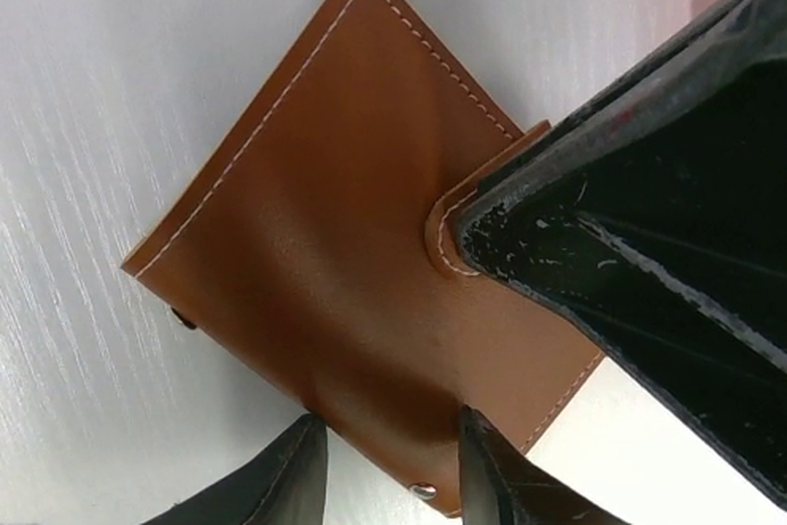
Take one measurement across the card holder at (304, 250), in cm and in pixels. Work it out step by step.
True size ≈ 7.8 cm
Edges: (296, 396), (508, 120)
Size in pixels = √((508 - 296)² + (396 - 120)²) = 348 px
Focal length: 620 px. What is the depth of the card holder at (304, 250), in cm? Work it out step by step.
Distance from the camera = focal length × true size / size in pixels = 620 × 7.8 / 348 = 13.9 cm
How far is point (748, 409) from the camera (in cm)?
9.0
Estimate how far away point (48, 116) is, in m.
0.113
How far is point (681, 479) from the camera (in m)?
0.204
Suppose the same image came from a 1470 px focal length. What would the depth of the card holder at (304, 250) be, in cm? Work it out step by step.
Distance from the camera = focal length × true size / size in pixels = 1470 × 7.8 / 348 = 32.9 cm
